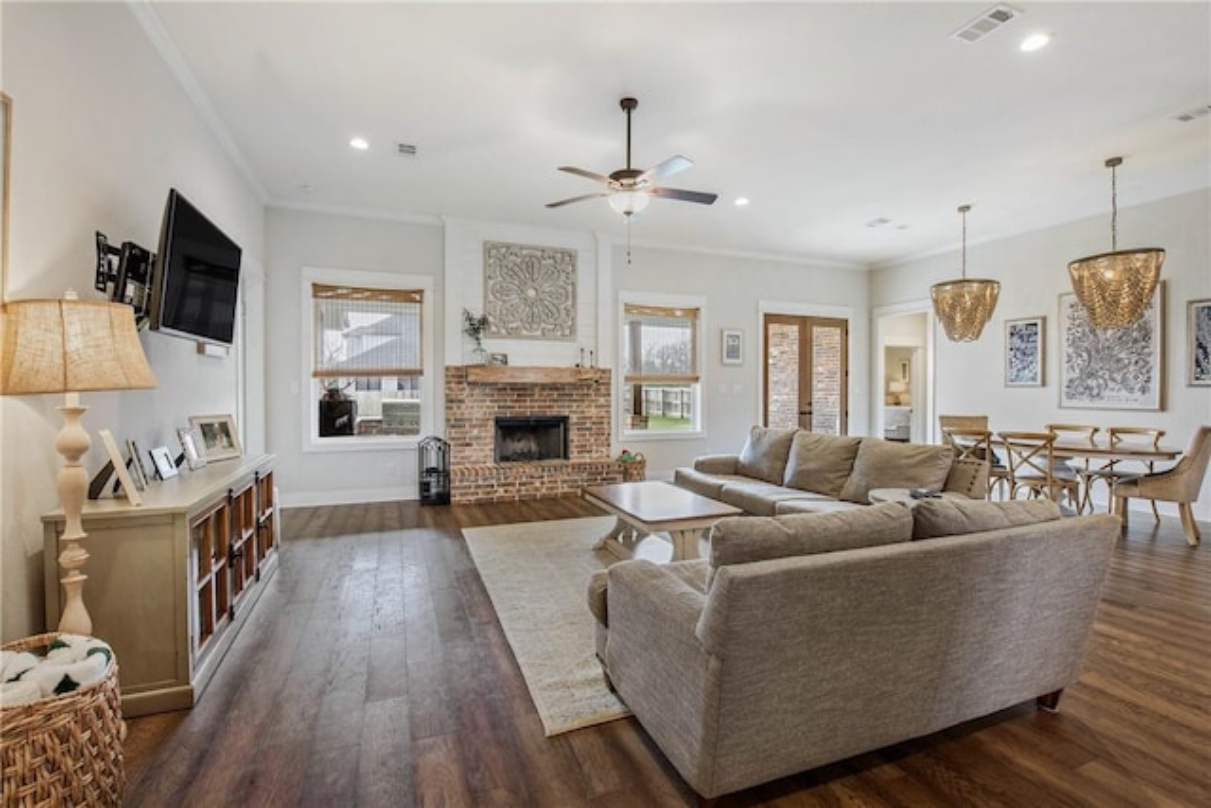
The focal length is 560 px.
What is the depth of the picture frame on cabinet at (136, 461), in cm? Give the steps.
Edge pixels: (128, 439), (144, 491)
True size ≈ 24.2 cm
Size in the image = √((144 − 128)² + (491 − 439)²) = 54 px
Depth = focal length × true size ÷ size in the image = 560 × 24.2 ÷ 54 = 251.0 cm
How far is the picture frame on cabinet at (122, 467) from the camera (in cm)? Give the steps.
Edge pixels: (102, 428), (137, 505)
True size ≈ 31.7 cm
Size in the image = √((137 − 102)² + (505 − 428)²) = 85 px
Depth = focal length × true size ÷ size in the image = 560 × 31.7 ÷ 85 = 208.8 cm
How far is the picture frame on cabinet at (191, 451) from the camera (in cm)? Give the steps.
Edge pixels: (179, 427), (198, 469)
True size ≈ 25.9 cm
Size in the image = √((198 − 179)² + (469 − 427)²) = 46 px
Depth = focal length × true size ÷ size in the image = 560 × 25.9 ÷ 46 = 315.3 cm
